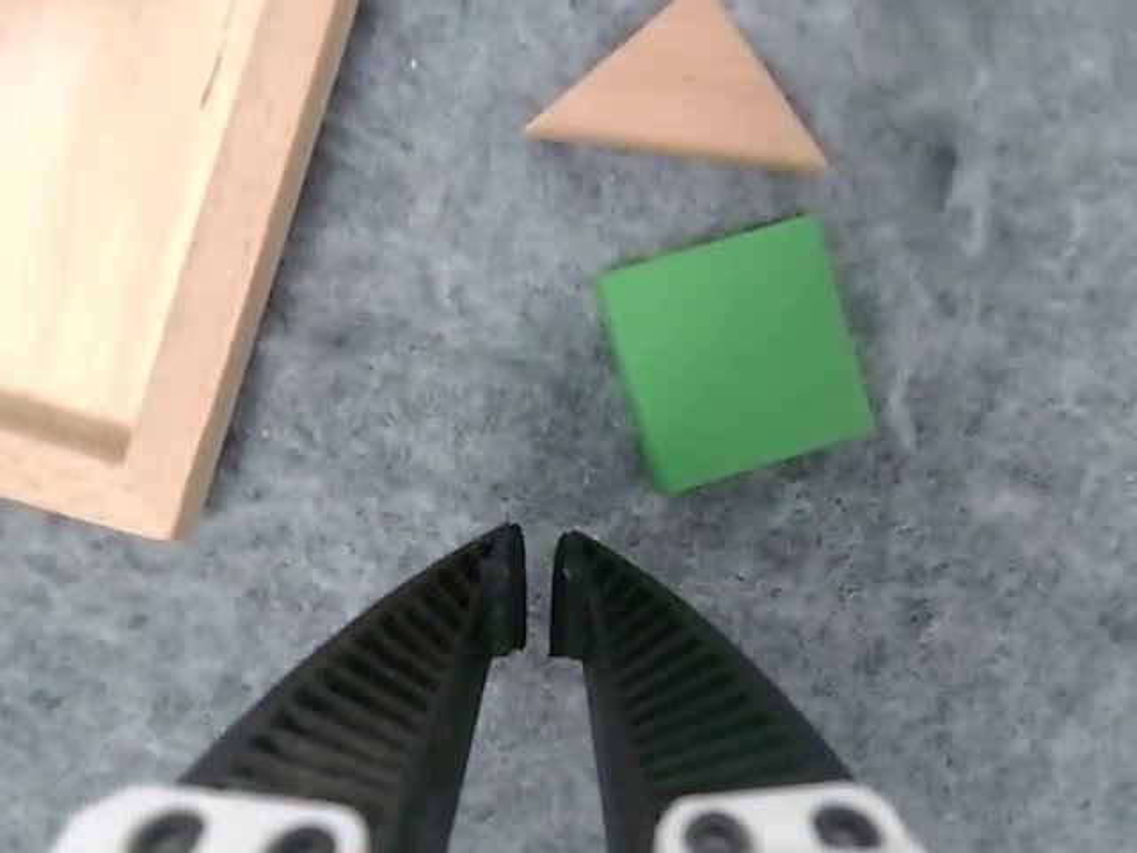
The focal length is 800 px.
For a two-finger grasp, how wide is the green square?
0.035 m
